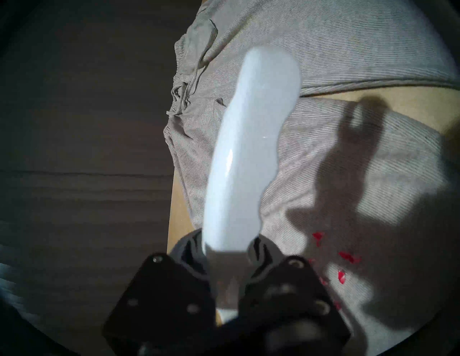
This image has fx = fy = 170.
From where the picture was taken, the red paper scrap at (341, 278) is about 10.3 cm away.
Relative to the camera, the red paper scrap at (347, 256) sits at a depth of 10.2 cm.
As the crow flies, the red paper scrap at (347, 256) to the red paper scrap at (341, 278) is 1.6 cm.
